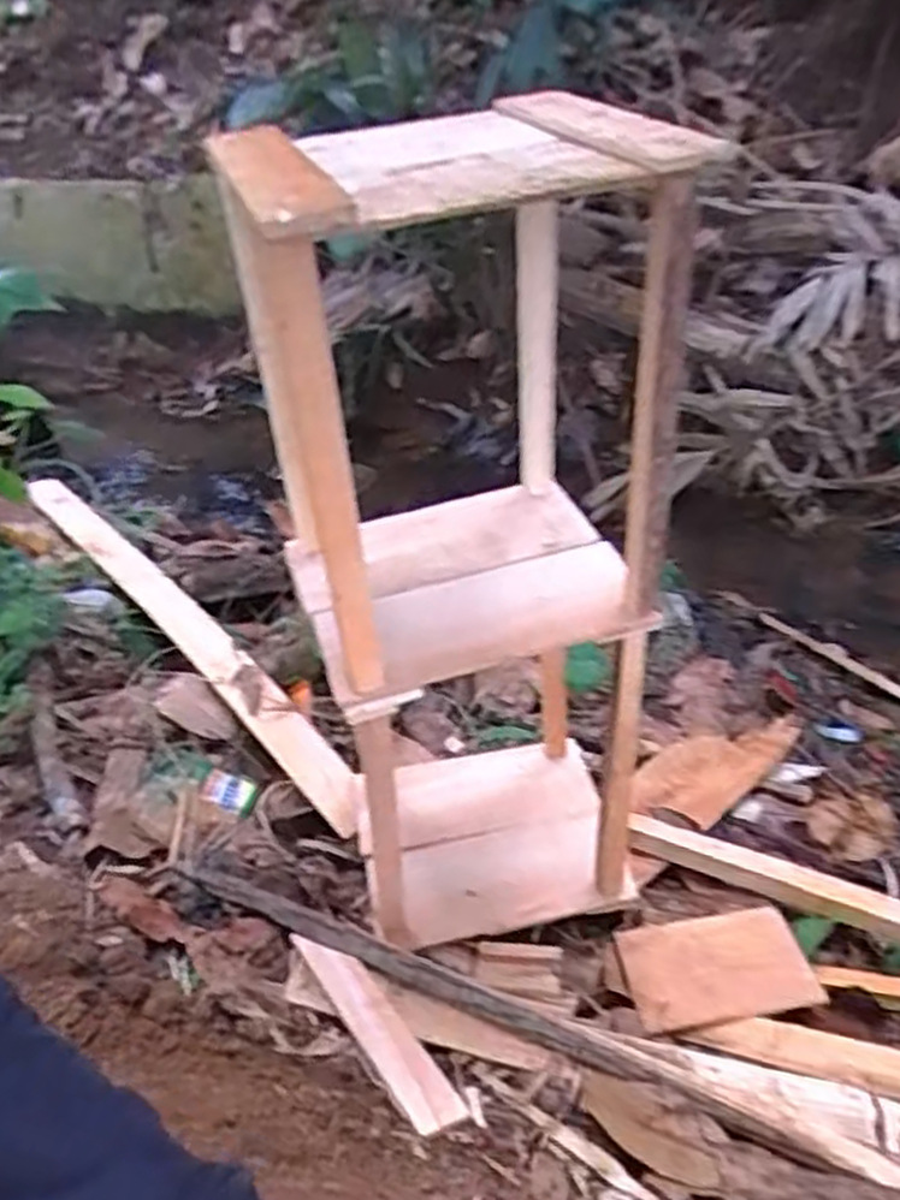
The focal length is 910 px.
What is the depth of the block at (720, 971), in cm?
78.1
